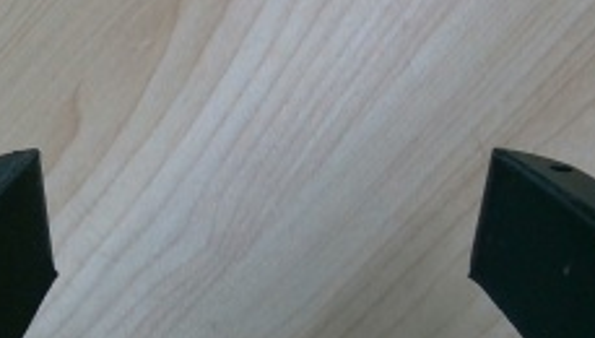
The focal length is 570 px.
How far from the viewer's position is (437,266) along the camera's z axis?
142 mm

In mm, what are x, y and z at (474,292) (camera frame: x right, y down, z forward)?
(42, 30, 139)

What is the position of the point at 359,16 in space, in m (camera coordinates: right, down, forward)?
(0.017, -0.044, 0.169)

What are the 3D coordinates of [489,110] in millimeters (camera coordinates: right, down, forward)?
(49, -15, 152)

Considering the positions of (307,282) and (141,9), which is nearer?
(307,282)

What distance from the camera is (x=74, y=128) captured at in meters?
0.179

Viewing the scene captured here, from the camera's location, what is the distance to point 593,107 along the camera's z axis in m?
0.147

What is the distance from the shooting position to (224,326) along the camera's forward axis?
148mm

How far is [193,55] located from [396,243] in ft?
0.280

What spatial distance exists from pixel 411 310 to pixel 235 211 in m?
0.054

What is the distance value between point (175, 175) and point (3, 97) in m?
0.077

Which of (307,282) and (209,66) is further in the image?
(209,66)

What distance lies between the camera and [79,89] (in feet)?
0.604

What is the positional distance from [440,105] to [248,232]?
6.1 centimetres

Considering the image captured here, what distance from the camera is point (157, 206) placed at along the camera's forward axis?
0.164 metres

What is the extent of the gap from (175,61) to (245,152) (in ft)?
0.135

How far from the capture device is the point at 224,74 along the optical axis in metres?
0.173

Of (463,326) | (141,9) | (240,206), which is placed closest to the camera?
(463,326)

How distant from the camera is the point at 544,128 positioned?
0.148 metres

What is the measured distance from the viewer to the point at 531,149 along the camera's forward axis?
0.483 ft

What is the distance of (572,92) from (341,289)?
0.247 feet

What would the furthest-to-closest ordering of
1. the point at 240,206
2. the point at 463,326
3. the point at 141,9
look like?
the point at 141,9
the point at 240,206
the point at 463,326

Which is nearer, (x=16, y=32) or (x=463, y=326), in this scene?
(x=463, y=326)
